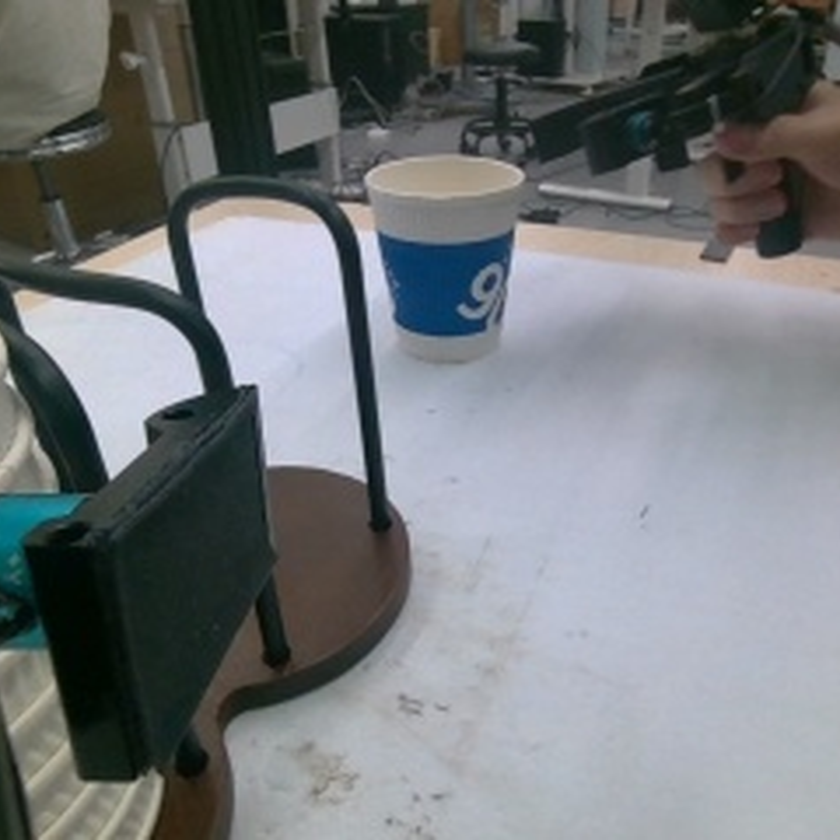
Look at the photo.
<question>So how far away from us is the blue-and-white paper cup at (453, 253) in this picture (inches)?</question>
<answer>approx. 14.6 inches</answer>
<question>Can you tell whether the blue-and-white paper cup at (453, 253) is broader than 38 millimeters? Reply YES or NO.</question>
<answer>YES</answer>
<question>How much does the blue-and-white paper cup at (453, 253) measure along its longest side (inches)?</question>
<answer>approx. 4.4 inches</answer>
